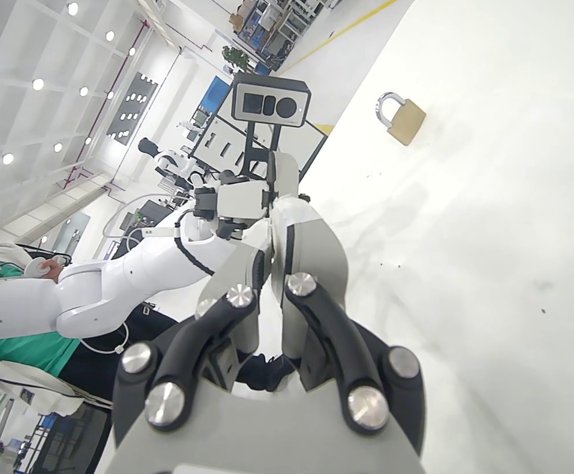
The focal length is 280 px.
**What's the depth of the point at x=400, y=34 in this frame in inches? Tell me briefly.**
It's about 19.1 inches away.

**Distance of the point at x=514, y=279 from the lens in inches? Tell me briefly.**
Somewhere near 7.6 inches.

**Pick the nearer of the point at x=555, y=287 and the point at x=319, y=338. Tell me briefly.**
Going with the point at x=319, y=338.

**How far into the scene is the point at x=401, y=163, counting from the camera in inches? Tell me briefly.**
13.4 inches.

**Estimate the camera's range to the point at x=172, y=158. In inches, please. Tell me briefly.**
128.7 inches, roughly.

